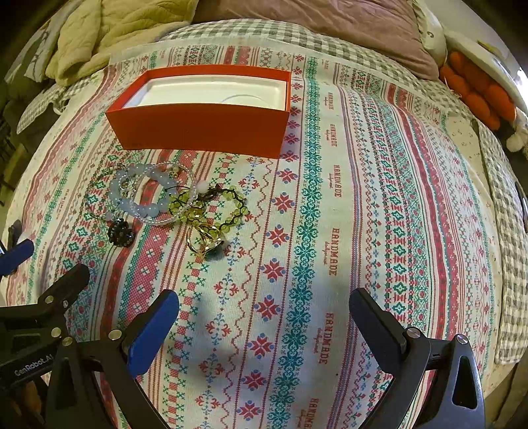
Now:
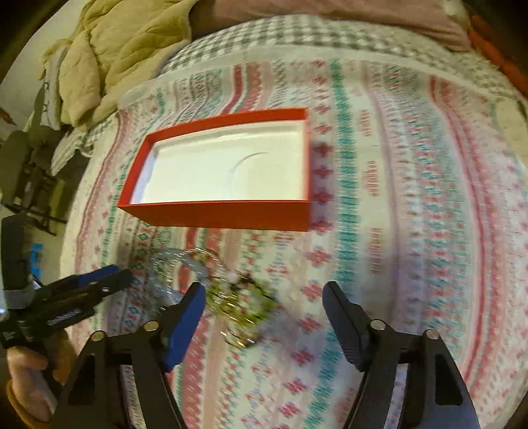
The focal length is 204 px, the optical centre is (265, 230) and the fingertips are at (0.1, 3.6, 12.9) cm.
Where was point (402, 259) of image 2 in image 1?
[361, 189]
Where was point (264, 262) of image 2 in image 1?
[235, 176]
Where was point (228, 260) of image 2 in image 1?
[200, 174]
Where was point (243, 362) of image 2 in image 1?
[203, 279]
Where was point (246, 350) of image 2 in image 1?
[208, 264]
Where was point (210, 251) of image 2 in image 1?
[183, 165]
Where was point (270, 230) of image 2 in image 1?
[243, 155]
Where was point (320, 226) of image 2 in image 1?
[288, 156]
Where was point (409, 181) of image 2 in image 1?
[364, 142]
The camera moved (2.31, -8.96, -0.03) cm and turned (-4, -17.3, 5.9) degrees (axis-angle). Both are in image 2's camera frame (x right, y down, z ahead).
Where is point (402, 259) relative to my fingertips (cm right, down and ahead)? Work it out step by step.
Match in image 1: (361, 189)
Lens distortion: too large to triangulate
Depth by eye ≈ 14.7 cm
Right of the camera ≈ 11.9 cm
Down from the camera ≈ 2.5 cm
From the fingertips = (right, down, depth) − fingertips = (11.9, 2.5, 14.7) − (0.1, 3.6, 12.9) = (11.8, -1.1, 1.8) cm
Would the fingertips close on that exact spot? no
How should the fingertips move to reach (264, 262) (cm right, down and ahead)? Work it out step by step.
Match in image 1: (235, 176)
Lens distortion: small
Without the rotation = (235, 176) rotated by (4, 17.3, -5.9) degrees = (291, 161)
Disparity in y = 161 − 262 = -101 px
Pixels from centre = 161 − 230 = -69 px
Depth = (focal length × move down − pixels from centre × move ahead) ÷ disparity = (204 × (-8.96) − (-69) × (-0.03)) ÷ (-101) = (-1827.84 − 2.07) ÷ (-101) = -1829.91 ÷ (-101) = 18.1 cm
Right of the camera = (x − centre x) × depth ÷ focal length = (264 − 265) × 18.1 ÷ 204 = -0.1 cm
Down from the camera = (y − centre y) × depth ÷ focal length = (262 − 230) × 18.1 ÷ 204 = 2.8 cm
From the fingertips = (right, down, depth) − fingertips = (-0.1, 2.8, 18.1) − (0.1, 3.6, 12.9) = (-0.2, -0.8, 5.2) cm
Would the fingertips close on that exact spot? no
